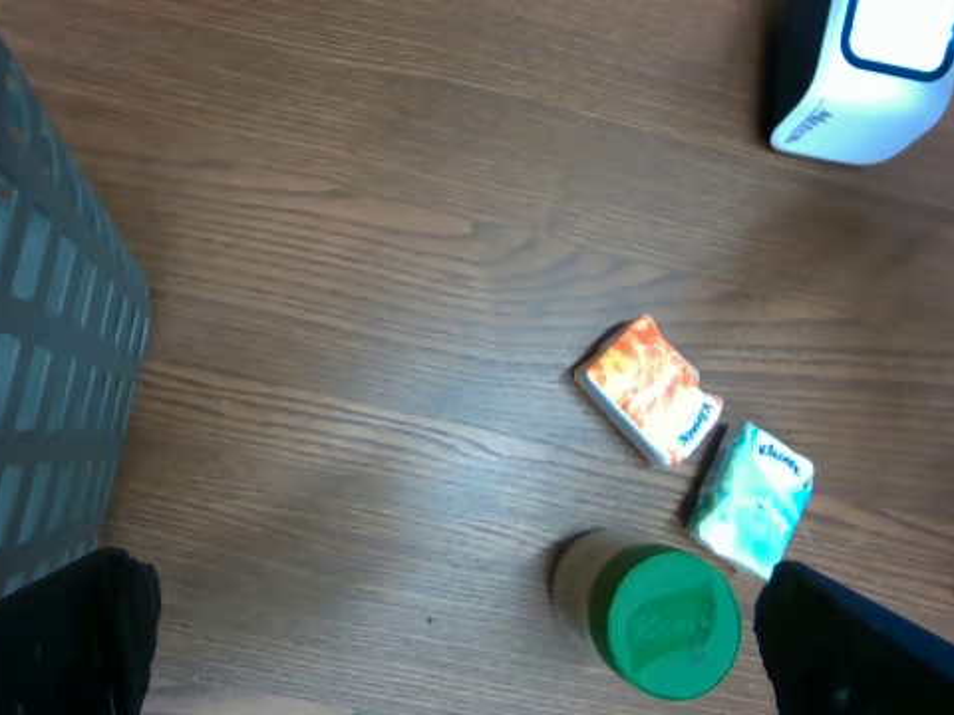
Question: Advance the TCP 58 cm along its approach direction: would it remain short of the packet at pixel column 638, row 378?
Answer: no

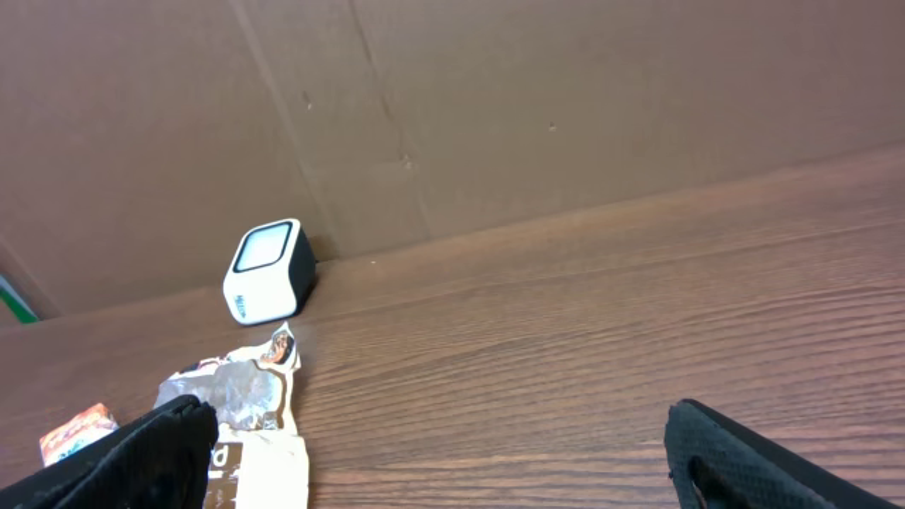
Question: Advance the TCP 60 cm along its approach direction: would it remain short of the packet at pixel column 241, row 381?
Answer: no

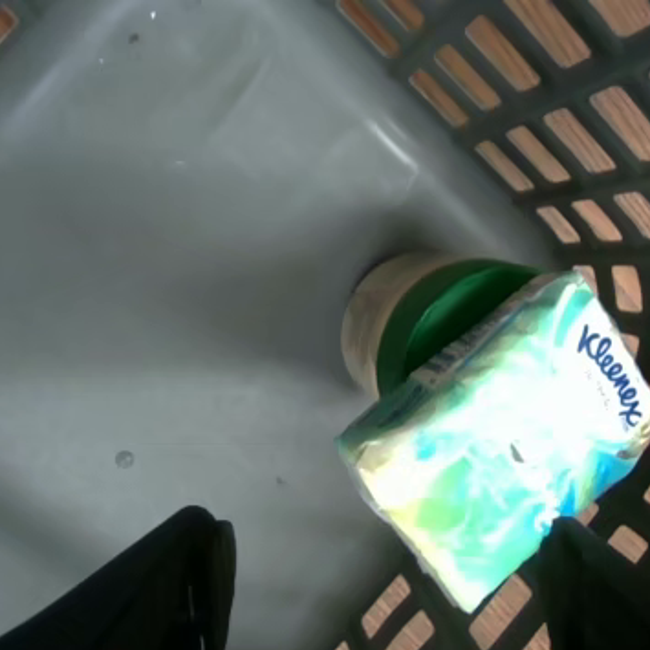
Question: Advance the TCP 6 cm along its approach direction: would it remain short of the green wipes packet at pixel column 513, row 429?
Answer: no

